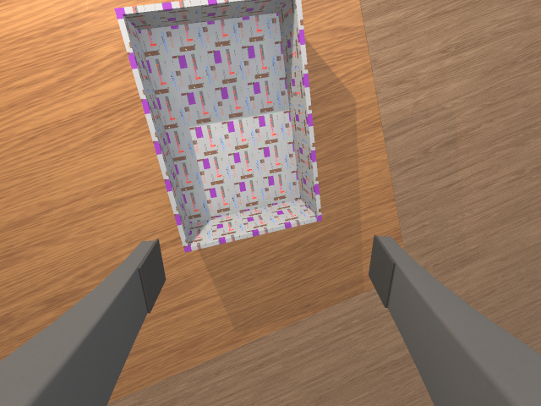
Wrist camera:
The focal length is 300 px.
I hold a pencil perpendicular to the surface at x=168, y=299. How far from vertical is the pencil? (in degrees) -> 0
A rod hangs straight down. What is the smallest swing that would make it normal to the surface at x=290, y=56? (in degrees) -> 90
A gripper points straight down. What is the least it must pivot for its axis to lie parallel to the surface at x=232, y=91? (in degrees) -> 90
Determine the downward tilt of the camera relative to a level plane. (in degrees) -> 67
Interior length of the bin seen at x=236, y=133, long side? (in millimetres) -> 293
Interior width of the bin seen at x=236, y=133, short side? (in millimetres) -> 198
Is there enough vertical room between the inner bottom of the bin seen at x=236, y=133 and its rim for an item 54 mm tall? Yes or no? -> yes
